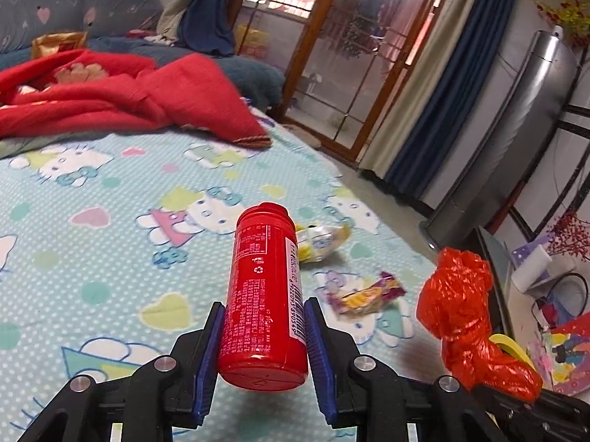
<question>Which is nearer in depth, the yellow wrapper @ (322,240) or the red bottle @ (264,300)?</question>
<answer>red bottle</answer>
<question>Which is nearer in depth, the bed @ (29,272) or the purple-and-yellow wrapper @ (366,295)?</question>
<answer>bed</answer>
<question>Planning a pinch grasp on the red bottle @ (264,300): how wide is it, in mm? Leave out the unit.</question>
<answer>31</answer>
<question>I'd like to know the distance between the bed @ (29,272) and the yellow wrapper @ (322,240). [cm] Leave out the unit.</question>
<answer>25.6</answer>
